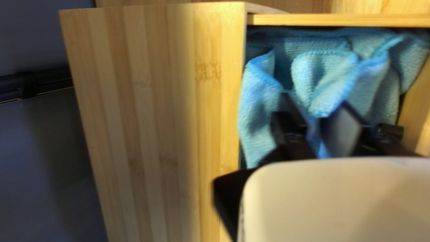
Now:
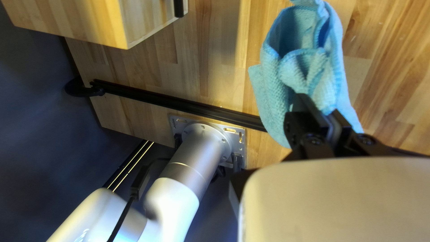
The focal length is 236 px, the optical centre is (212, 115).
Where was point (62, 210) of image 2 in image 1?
out of view
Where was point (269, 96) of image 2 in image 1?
moved
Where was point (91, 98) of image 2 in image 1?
out of view
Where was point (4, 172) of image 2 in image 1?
out of view
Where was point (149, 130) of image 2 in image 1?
out of view
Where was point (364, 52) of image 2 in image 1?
out of view
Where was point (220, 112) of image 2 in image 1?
out of view
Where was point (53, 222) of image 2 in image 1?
out of view
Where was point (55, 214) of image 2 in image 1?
out of view
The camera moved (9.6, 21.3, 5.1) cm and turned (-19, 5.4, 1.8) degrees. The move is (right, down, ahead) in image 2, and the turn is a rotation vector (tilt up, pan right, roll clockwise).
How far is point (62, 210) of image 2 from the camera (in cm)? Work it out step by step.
Match in image 1: out of view, so can't triangulate
Depth by eye ≈ 67.8 cm
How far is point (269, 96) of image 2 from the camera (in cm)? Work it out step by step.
Match in image 1: it moved, so can't triangulate
Depth by eye ≈ 16.0 cm
